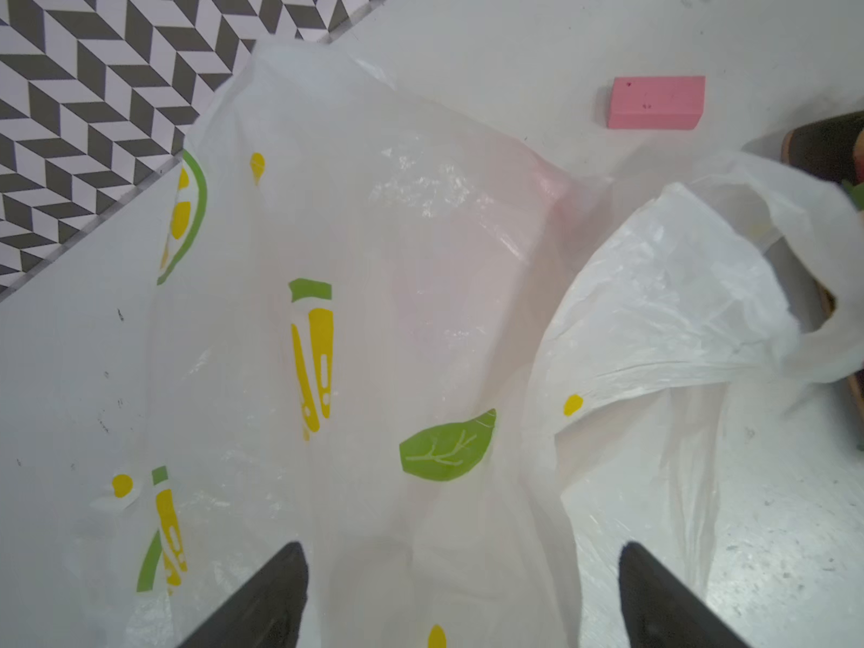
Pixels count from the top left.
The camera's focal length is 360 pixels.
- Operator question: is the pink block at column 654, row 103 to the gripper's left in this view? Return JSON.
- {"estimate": false}
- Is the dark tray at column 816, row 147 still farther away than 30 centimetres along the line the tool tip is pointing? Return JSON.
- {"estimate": false}
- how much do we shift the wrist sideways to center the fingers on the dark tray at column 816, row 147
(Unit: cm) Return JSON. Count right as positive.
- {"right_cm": 24.4}
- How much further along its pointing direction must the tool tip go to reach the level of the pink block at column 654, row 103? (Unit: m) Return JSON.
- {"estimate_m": 0.246}
